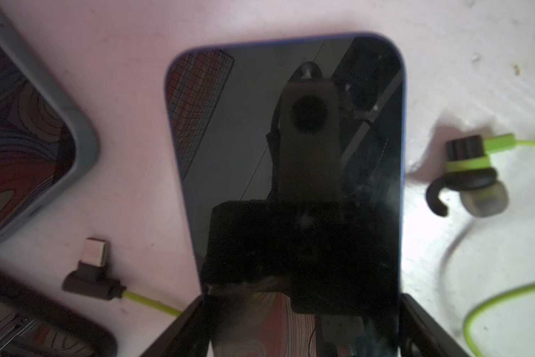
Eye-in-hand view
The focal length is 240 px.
**The blue phone near (283, 150) within 4.8 cm of the fingers' ends?**
No

